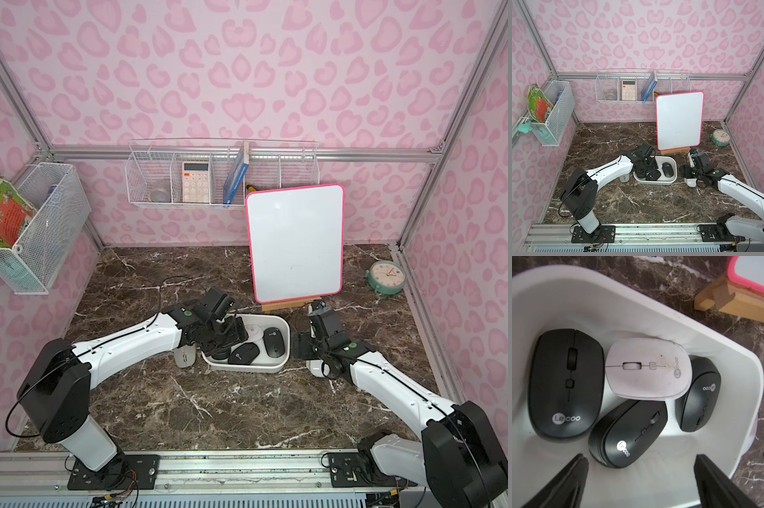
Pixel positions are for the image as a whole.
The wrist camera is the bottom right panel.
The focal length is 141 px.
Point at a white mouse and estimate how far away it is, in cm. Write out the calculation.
Pixel: (649, 369)
Edge pixels: (605, 366), (691, 371)
Size in pixels = √((691 - 605)² + (371 - 366)²) = 86 px
True size ≈ 8.8 cm
Depth = focal length × true size / size in pixels = 141 × 8.8 / 86 = 14.4 cm
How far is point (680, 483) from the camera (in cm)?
16.9
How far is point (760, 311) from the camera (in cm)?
14.3
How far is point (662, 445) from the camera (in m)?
0.204
